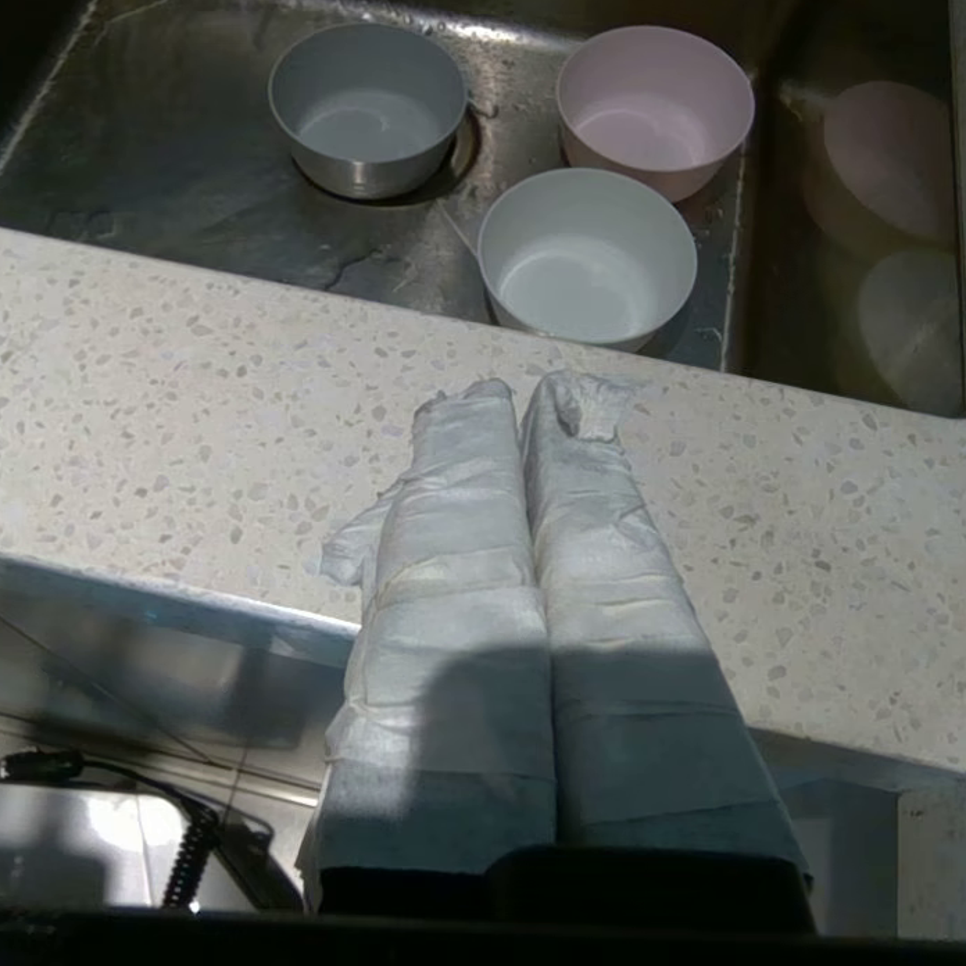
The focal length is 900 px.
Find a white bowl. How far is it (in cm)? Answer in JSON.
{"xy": [587, 249], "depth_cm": 54.6}
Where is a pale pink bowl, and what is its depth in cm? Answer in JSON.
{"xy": [655, 89], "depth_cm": 60.3}
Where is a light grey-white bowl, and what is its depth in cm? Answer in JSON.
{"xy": [365, 82], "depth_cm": 62.0}
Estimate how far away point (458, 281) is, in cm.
55.3
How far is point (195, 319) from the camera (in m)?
0.26
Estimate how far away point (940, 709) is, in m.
0.21
